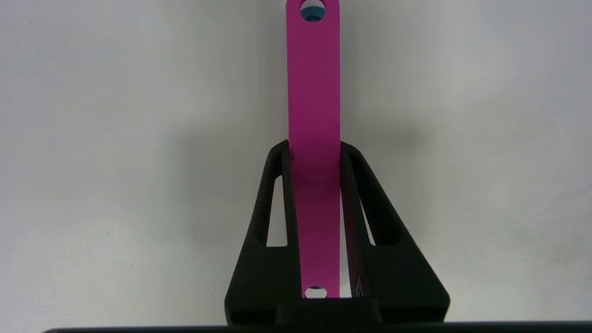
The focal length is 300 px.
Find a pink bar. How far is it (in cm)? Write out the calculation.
Location: (312, 138)
Endpoints: (289, 149), (340, 148)
Size in pixels = sqrt((340 - 289)**2 + (149 - 148)**2) = 51 px
Physical size ~ 1.9 cm
Distance from the camera = focal length * physical size / size in pixels = 300 * 1.9 / 51 = 11.2 cm
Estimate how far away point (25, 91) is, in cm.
12.7
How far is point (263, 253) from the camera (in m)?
0.08
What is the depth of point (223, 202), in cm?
13.4
